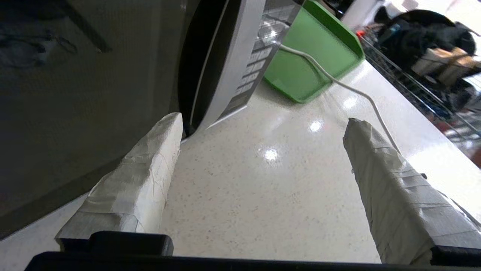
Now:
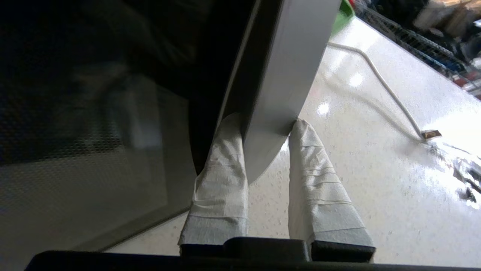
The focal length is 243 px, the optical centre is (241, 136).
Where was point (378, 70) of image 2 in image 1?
[381, 112]
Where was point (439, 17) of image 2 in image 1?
[434, 67]
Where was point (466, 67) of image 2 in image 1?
[452, 115]
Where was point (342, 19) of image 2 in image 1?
[354, 60]
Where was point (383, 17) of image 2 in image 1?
[386, 59]
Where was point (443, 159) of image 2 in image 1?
hidden
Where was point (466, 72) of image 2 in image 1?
[452, 120]
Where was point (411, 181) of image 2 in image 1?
hidden
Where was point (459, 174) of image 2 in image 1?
hidden
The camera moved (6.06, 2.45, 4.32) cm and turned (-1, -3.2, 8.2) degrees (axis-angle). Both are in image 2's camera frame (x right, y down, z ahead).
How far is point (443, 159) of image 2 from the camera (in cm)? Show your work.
Match in image 1: hidden, so can't triangulate
Depth by eye ~ 40.8 cm
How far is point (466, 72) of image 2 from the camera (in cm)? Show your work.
Match in image 1: (452, 120)
Lens distortion: small
Corrected for the turn = (452, 120) rotated by (1, 3.2, -8.2) degrees = (472, 82)
Shift in y = 82 - 72 = 10 px
Pixels from centre = 82 - 136 = -54 px
Depth = (focal length * move down - pixels from centre * move ahead) / shift = (243 * 2.45 - (-54) * 4.32) / 10 = (595.35 - (-233.28)) / 10 = 828.63 / 10 = 82.9 cm
